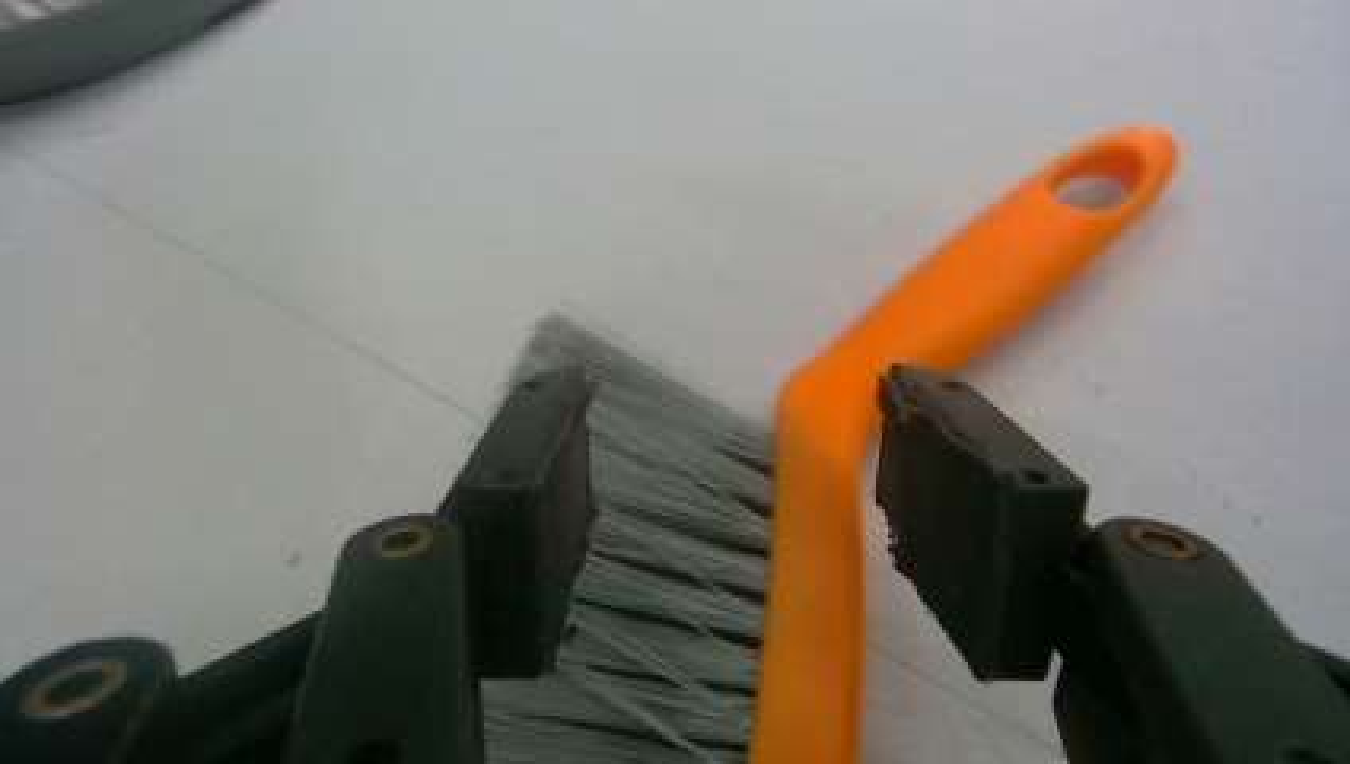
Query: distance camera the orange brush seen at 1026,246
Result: 6 in
